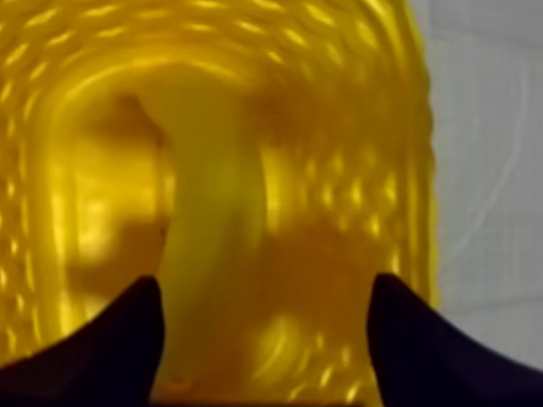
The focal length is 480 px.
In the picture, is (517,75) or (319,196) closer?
(319,196)

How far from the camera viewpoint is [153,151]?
234mm

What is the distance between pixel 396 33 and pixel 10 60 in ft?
0.51

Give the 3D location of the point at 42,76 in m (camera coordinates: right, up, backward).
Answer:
(-0.108, 0.059, -0.199)

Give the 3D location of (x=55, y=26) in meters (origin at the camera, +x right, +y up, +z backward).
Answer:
(-0.092, 0.075, -0.177)

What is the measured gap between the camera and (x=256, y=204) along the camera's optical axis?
0.790 feet

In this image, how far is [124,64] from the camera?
22.8 cm

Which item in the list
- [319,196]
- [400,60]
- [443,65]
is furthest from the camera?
[443,65]

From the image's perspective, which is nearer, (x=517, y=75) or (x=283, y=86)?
(x=283, y=86)

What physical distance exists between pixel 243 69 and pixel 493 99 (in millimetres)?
161

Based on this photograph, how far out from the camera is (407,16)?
0.15m

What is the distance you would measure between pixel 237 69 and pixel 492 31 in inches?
6.91

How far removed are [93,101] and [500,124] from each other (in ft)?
0.80

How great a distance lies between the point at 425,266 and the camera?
0.16 metres

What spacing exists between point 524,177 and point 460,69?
3.24 inches

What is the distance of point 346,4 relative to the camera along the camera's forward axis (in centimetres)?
17.0

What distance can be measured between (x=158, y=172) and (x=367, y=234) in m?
0.11

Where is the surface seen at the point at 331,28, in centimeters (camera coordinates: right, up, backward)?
(2.4, 7.2, -18.6)

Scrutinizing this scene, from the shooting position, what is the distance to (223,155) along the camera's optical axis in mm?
238

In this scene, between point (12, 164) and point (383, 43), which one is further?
point (12, 164)

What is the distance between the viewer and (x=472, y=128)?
273 mm

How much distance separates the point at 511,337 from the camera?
10.92 inches

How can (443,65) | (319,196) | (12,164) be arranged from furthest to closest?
(443,65)
(319,196)
(12,164)
